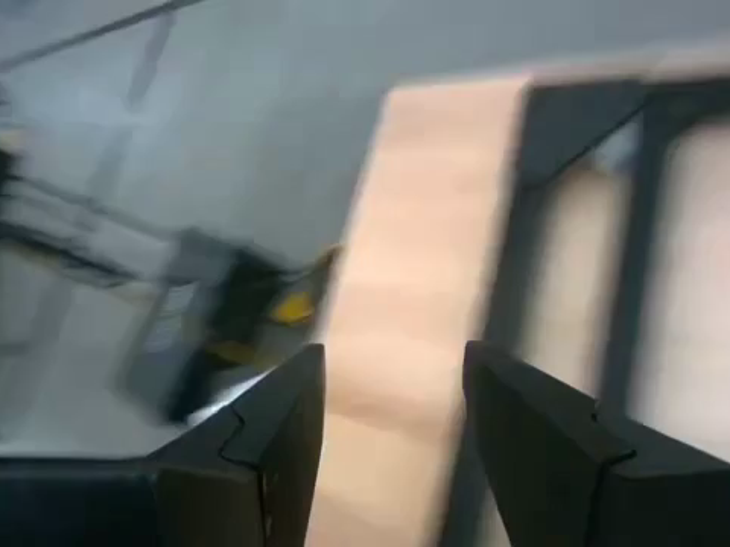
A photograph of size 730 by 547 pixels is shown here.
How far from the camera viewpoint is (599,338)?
24.2cm

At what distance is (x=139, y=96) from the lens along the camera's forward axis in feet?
6.694

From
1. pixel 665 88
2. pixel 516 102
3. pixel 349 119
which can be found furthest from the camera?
pixel 349 119

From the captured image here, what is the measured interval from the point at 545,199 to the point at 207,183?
1.469 m

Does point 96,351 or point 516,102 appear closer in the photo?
point 516,102

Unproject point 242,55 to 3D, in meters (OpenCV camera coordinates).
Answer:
(-0.436, -0.776, 1.745)

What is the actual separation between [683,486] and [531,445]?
3.0cm

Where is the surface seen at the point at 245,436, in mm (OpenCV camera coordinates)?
(-16, 21, 63)

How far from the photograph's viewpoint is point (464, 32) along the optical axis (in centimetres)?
128.6

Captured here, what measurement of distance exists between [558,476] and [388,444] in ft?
0.729

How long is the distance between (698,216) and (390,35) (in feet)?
4.371

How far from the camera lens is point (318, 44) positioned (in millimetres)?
1547

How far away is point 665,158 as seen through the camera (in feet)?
0.844

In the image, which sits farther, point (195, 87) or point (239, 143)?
point (195, 87)

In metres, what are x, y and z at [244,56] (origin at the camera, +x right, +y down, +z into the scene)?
(-0.428, -0.767, 1.736)

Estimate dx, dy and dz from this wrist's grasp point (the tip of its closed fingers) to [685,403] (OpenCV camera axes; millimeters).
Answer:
(138, 39, 115)

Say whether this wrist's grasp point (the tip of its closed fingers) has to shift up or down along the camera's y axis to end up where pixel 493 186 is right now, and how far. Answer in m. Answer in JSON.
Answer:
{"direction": "up", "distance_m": 0.073}

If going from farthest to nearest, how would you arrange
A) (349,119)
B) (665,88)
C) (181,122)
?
1. (181,122)
2. (349,119)
3. (665,88)

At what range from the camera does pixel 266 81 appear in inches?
63.63

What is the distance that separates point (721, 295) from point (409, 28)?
1.349 m

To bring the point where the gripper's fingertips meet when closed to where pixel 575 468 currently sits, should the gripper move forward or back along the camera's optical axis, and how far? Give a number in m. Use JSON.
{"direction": "back", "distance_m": 0.046}

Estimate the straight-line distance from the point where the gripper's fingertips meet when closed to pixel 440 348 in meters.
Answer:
0.177

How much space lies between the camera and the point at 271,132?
1507 mm

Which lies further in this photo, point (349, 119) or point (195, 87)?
point (195, 87)

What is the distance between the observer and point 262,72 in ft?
5.409

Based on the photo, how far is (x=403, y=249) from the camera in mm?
321

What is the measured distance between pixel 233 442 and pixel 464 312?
231 millimetres
